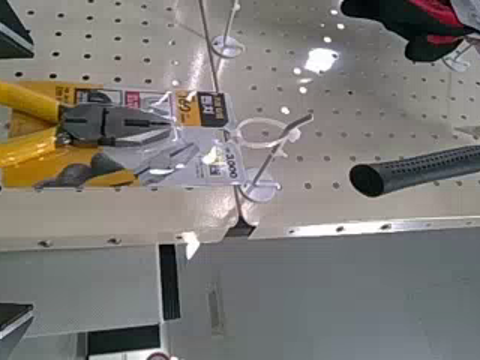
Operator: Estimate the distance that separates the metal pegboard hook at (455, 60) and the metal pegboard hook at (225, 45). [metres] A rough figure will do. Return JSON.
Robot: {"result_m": 0.33}
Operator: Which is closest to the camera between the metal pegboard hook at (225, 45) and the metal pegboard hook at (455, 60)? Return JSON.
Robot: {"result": "metal pegboard hook at (225, 45)"}
